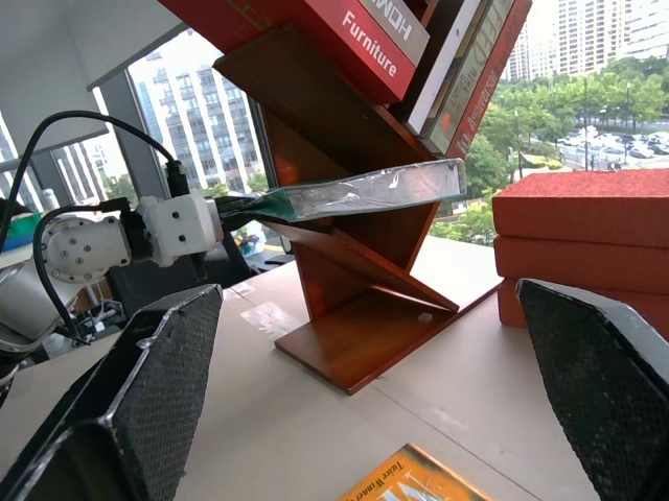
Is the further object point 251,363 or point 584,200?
point 251,363

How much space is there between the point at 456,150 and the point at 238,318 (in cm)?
41.7

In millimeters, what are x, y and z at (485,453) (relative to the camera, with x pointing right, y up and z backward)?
(122, -157, -316)

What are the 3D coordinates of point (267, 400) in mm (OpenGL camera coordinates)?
(-65, -160, -439)

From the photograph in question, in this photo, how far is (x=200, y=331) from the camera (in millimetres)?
87

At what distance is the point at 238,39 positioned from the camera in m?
0.360

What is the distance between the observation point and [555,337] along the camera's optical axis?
0.277 feet

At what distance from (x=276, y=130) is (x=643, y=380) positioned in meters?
0.454

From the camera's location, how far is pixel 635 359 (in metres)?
0.063

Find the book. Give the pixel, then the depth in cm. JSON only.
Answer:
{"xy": [361, 50], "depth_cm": 31.2}

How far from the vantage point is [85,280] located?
359mm

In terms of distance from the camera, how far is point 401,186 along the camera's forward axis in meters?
0.334

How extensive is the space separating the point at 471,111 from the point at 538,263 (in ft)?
0.556

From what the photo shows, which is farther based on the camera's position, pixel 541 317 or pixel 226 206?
pixel 226 206

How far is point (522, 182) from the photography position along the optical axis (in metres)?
0.454

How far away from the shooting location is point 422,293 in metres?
0.470
